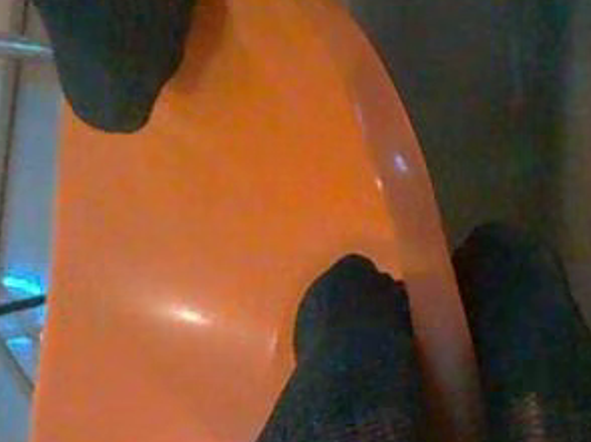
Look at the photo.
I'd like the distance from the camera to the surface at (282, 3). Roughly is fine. 5 inches
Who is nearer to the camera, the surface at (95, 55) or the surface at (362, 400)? The surface at (362, 400)
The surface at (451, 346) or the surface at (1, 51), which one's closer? The surface at (451, 346)
